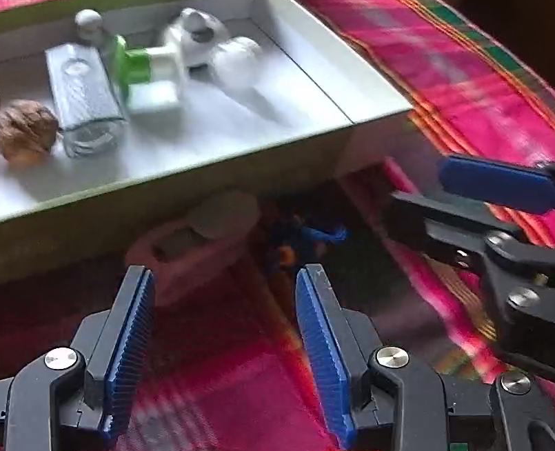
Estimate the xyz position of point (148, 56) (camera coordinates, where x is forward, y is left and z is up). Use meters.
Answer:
(0.180, 0.059, 0.078)

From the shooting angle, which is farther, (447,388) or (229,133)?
(229,133)

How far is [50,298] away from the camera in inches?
5.24

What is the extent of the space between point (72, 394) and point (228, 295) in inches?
3.26

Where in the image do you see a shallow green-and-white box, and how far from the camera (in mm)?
(115,210), 129 mm

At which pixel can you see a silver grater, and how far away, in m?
(83, 100), 0.158 m

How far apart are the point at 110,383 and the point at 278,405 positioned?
7.2 centimetres

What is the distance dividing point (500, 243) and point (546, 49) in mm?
1005

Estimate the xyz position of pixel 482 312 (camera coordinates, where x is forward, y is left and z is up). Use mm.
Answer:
(170, -91, -40)

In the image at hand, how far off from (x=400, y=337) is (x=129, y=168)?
13.0cm

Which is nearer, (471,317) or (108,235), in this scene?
(108,235)

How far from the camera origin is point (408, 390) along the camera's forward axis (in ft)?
0.245

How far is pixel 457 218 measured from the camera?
0.429 ft

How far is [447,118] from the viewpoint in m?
0.250

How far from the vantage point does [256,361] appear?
0.458 feet

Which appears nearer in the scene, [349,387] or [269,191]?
[349,387]

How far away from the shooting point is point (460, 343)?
159 millimetres

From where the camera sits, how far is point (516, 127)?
0.881ft

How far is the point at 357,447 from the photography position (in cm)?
7.2
